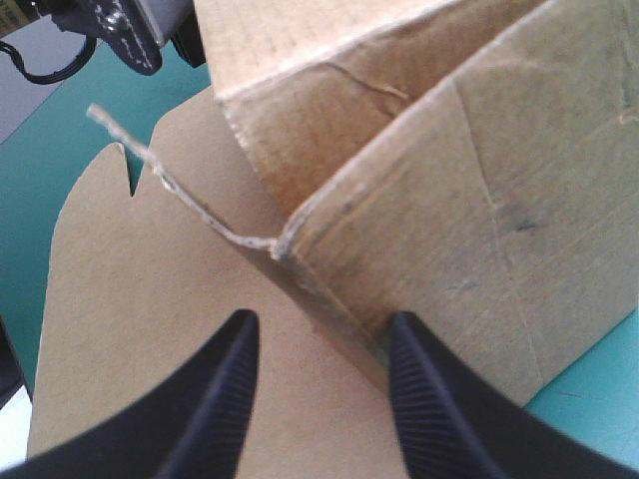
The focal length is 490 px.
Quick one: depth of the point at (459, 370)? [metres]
0.091

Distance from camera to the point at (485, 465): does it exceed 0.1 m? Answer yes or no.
No.

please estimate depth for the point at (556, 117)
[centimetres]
11.5

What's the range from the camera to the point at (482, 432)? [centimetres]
7.1

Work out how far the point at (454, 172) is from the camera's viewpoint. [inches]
4.2

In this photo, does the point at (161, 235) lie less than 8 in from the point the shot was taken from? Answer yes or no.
No.

